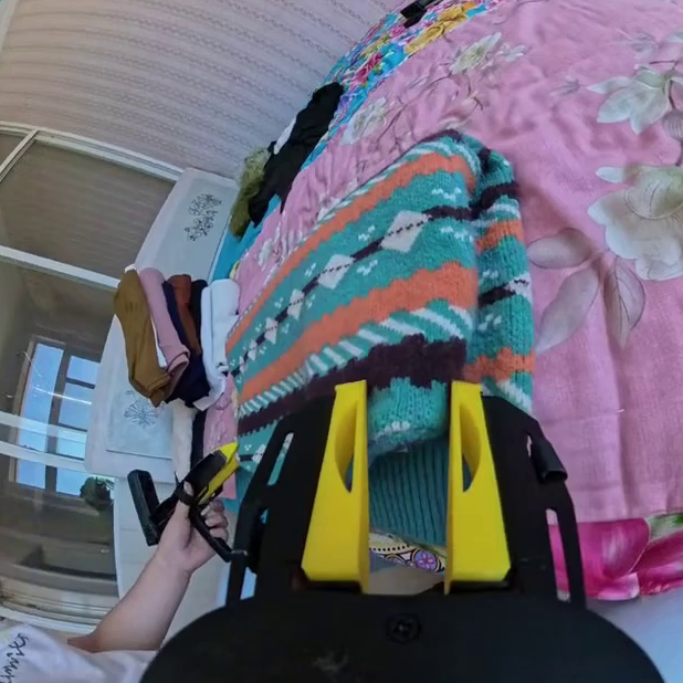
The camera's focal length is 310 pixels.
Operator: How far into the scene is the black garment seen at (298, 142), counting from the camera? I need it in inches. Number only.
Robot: 40.2
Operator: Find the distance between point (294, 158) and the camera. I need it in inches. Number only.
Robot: 39.5
